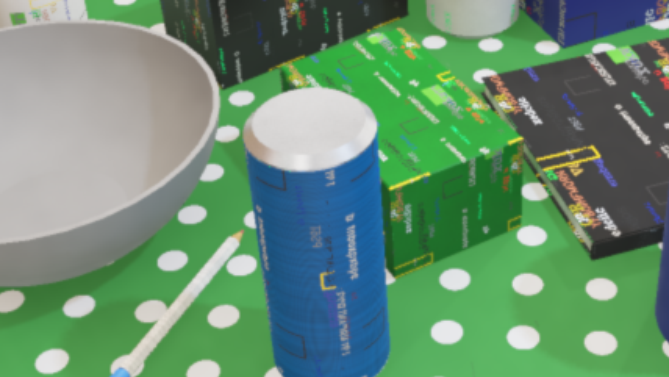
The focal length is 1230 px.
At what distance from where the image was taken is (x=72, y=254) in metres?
0.567

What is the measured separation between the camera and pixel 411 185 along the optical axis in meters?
0.577

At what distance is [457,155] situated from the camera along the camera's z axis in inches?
23.16

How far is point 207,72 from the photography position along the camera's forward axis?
0.644 meters

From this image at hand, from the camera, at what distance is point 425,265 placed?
61.3 centimetres

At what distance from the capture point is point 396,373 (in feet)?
1.843

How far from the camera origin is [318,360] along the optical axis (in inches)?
21.12

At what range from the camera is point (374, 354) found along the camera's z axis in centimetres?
54.6

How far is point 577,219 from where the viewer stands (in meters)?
0.615
